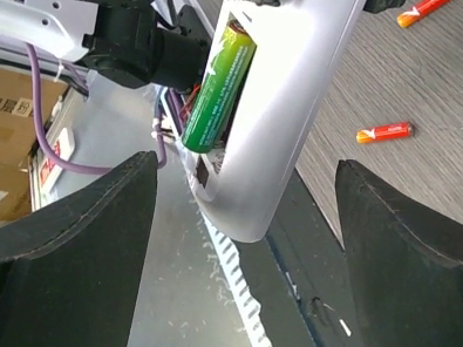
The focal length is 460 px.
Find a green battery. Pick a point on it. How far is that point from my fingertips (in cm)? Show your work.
Where the fingertips would meet: at (245, 163), depth ≈ 14.9 cm
Green battery: at (219, 87), depth ≈ 12.9 cm
Ahead = object depth − fingertip depth = 12.9 − 14.9 = -2.0 cm
Right of the fingertips ≈ -0.7 cm
Down from the fingertips ≈ -2.4 cm
Distance = √(ahead² + right² + down²) = √((-2.0)² + (-0.7)² + (-2.4)²) = 3.2 cm
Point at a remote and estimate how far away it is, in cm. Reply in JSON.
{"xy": [339, 2], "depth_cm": 10.1}
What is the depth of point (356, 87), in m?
0.367
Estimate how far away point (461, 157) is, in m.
0.291
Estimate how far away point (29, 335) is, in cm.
6.6
